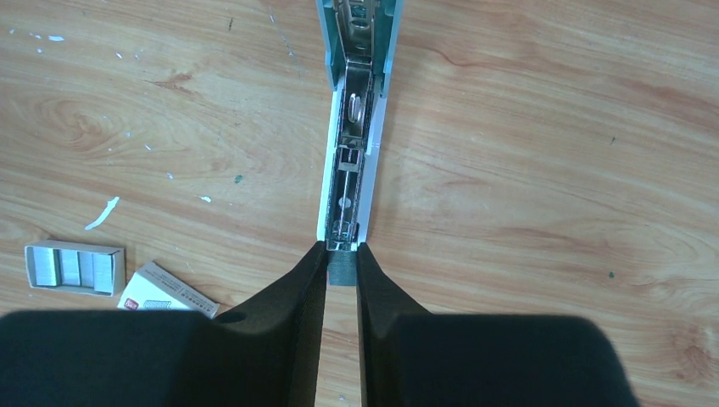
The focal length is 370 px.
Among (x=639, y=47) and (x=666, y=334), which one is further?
(x=666, y=334)

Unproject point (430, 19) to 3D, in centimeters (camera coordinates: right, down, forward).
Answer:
(4.0, -9.8, 19.6)

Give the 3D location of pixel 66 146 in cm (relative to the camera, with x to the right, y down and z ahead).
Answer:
(-18.1, -3.5, 22.6)

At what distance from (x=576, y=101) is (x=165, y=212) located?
253mm

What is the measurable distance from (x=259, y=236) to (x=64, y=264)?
130mm

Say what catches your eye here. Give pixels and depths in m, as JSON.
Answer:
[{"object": "long white stapler", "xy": [348, 153], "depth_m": 0.182}, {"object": "white printed box", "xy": [161, 296], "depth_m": 0.226}]

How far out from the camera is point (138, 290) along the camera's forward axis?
226 mm

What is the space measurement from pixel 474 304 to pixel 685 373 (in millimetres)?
143

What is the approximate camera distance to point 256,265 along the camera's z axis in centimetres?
23.5

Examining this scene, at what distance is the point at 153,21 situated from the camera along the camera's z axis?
0.676 feet

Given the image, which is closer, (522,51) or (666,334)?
(522,51)

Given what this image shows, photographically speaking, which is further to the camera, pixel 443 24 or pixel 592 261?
pixel 592 261

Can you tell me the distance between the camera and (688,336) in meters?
0.23

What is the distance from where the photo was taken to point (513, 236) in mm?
220

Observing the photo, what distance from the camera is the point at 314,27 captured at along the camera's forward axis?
0.20 metres

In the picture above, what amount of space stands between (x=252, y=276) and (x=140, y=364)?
0.21 metres

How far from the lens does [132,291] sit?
22.7cm

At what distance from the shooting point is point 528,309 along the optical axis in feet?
0.75
